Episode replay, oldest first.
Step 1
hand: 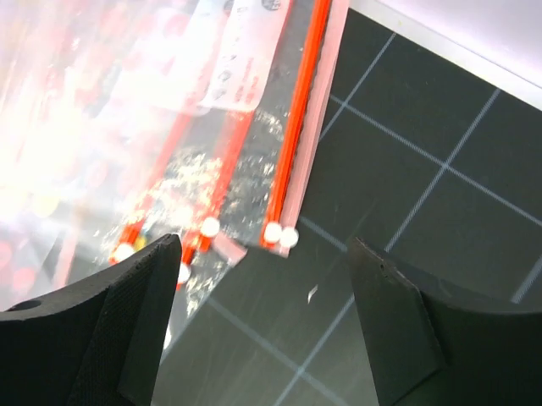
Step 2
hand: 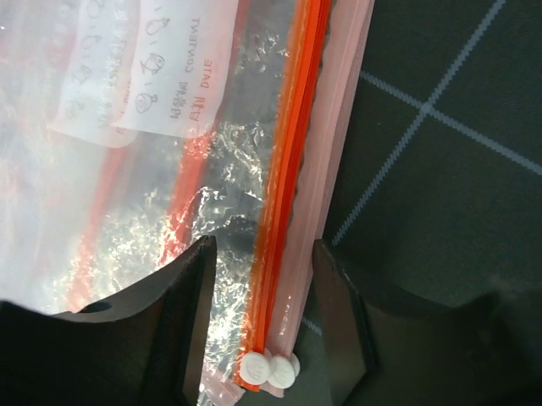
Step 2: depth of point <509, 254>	0.126 m
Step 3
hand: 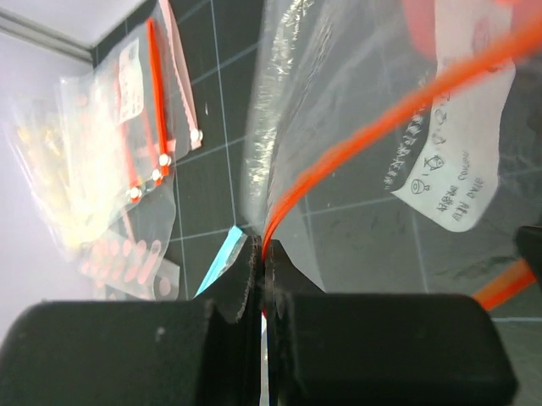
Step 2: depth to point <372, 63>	0.135 m
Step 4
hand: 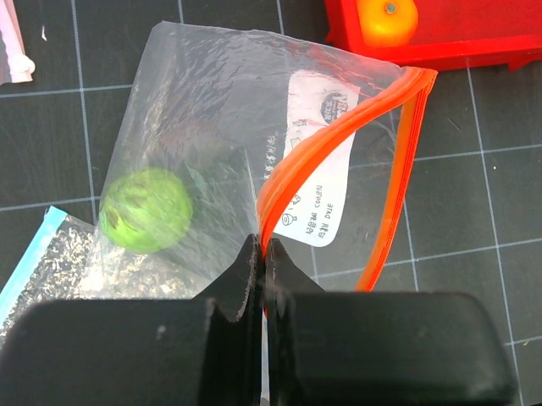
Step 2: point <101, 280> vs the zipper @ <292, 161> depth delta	0.046 m
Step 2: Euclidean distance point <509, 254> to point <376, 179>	0.057 m
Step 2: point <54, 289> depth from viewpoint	0.198 m
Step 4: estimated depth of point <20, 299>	0.300 m
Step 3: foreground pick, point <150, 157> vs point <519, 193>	point <519, 193>
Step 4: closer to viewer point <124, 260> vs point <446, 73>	point <124, 260>
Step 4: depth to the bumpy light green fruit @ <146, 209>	0.301 m
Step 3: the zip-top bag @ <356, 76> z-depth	0.324 m
